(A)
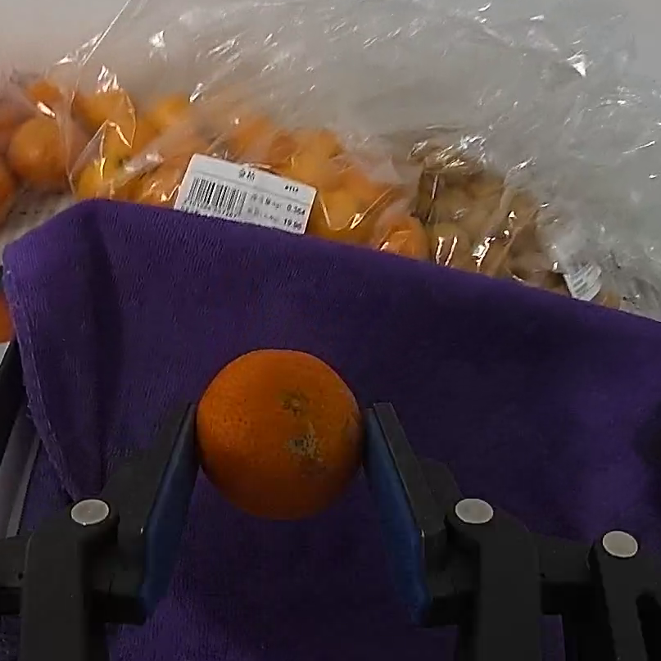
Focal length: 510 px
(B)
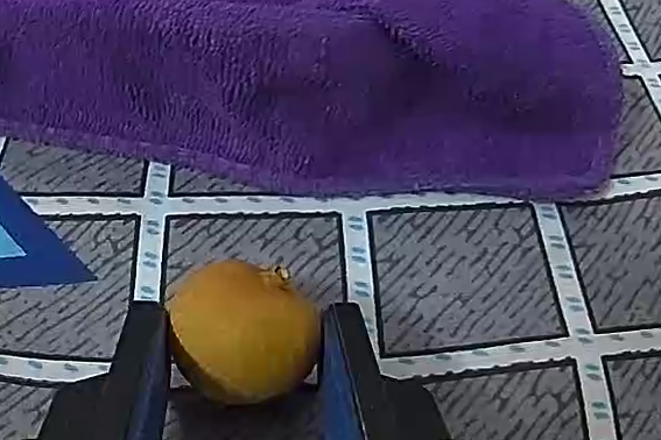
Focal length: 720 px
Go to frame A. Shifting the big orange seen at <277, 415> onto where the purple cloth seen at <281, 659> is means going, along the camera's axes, 0.001 m right, 0.082 m down and 0.016 m forward.
